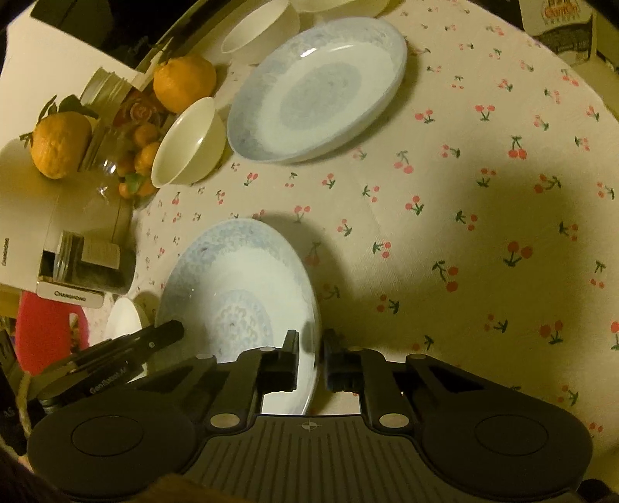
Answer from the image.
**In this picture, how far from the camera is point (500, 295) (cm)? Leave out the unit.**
12.1

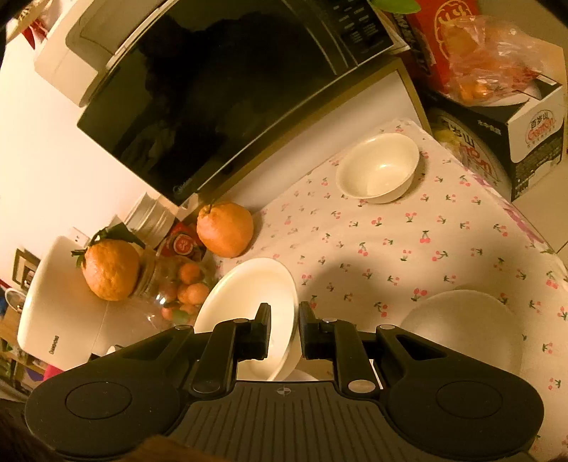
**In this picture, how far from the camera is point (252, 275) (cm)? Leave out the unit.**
18.8

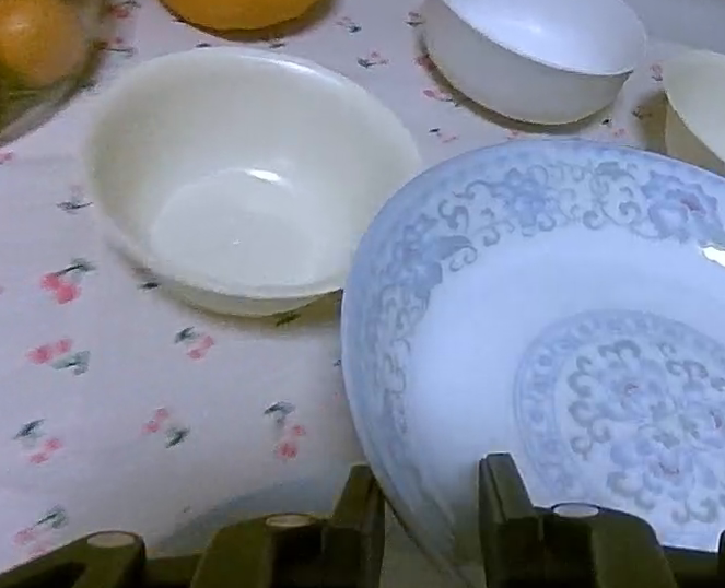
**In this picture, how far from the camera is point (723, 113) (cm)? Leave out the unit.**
39.2

